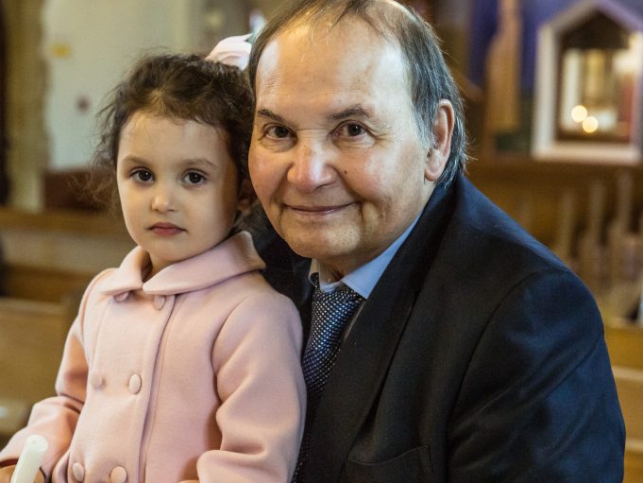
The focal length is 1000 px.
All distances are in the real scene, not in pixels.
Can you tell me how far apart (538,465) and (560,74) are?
13.9 m

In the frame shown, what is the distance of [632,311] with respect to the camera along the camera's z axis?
243 inches

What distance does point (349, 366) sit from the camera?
1.35 m

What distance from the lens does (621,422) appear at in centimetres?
129

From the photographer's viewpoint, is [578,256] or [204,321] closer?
[204,321]

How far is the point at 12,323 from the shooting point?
3.72 m

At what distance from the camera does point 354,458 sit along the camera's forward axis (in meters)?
1.30

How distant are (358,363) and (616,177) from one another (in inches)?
327

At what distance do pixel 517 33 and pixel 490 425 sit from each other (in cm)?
1356

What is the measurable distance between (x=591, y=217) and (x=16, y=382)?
18.2 feet

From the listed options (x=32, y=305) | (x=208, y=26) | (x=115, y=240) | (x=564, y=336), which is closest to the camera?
(x=564, y=336)

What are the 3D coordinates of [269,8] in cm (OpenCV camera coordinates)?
(-65, -290, 1246)

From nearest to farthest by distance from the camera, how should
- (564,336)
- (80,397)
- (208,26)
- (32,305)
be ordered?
(564,336), (80,397), (32,305), (208,26)

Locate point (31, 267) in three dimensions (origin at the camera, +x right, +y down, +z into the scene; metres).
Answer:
(-1.47, 0.13, 4.99)

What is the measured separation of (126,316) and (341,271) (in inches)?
13.1

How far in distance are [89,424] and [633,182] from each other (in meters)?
8.46

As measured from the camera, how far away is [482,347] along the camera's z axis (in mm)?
1233

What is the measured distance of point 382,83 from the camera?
1243 mm

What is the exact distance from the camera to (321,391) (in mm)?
1436

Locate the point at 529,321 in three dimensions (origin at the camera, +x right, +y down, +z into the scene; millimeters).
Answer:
(251, 97, 1220)

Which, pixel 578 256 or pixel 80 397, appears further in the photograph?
pixel 578 256

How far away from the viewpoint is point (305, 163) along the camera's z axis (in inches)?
49.1
